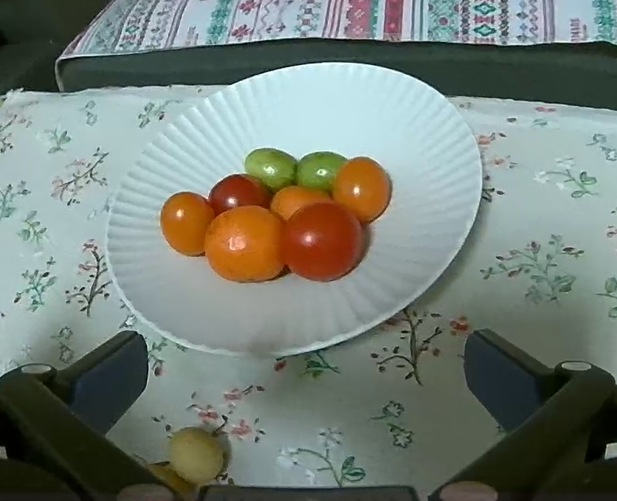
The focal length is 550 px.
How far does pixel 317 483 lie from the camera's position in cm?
23.4

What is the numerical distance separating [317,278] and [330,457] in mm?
89

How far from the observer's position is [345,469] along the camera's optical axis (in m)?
0.235

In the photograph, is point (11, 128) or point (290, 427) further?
point (11, 128)

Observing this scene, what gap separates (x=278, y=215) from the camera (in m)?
0.284

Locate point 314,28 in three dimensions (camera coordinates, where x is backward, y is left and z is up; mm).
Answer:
(-404, -4, 172)

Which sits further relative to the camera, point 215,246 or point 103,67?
point 103,67

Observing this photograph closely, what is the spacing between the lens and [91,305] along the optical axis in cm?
33.0

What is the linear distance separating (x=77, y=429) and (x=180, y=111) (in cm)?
38.3

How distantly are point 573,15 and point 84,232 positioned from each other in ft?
1.283

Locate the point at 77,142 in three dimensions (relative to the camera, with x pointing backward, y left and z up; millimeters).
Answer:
(-434, 197, 90)

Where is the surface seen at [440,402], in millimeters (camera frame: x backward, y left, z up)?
(-248, -62, -72)

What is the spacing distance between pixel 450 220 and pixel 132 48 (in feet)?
1.139

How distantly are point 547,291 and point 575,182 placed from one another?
0.276ft

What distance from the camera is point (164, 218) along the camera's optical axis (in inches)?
11.56

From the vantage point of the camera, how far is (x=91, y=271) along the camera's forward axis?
34.7cm

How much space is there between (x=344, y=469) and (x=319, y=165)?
0.169m

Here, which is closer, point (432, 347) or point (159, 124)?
point (432, 347)

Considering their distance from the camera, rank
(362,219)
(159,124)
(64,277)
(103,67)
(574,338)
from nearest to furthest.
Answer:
(574,338) < (362,219) < (64,277) < (159,124) < (103,67)

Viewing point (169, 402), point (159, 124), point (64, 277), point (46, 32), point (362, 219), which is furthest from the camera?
point (46, 32)

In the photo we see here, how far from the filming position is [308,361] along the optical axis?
27.4cm

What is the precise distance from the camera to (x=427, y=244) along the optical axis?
0.855 ft

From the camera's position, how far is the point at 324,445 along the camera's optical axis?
245mm
